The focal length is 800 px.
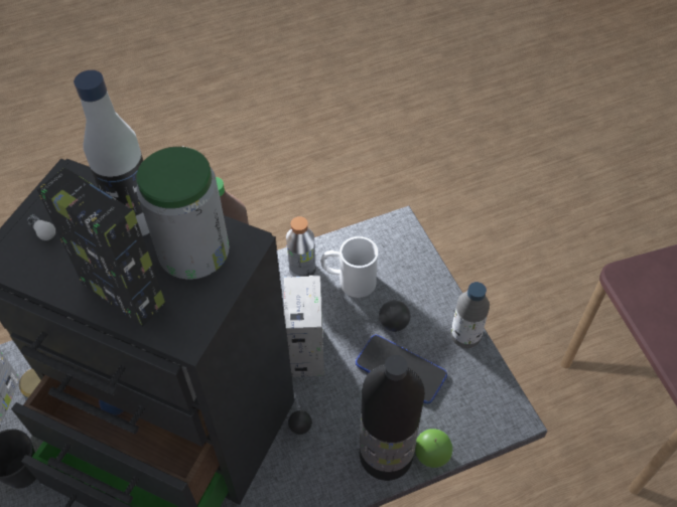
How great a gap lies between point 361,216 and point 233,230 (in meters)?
1.636

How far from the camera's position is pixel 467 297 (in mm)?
1328

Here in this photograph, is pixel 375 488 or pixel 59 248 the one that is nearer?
pixel 59 248

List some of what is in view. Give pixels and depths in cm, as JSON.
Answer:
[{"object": "bulb", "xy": [41, 227], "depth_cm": 96.6}, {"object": "bottle", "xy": [470, 316], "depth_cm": 133.6}, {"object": "ball", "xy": [394, 316], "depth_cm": 139.9}]

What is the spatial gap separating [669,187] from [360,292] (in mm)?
1629

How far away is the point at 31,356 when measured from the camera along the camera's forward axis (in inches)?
37.62

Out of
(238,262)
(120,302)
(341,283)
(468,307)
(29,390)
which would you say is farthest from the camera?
(341,283)

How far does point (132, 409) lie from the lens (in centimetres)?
106.9

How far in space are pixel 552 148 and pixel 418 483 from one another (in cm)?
178.1

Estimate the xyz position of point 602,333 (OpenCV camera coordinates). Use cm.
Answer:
(77.2, 23.4, 235.0)

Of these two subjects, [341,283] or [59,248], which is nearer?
[59,248]

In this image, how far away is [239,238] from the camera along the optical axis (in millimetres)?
982

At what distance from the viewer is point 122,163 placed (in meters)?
0.880

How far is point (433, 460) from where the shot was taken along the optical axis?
1.256 meters

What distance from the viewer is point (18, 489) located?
4.177 ft

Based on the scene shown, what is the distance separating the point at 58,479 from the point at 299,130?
6.113 ft

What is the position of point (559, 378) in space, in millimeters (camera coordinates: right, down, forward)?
(623, 353, 2265)

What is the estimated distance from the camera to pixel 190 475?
1074 mm
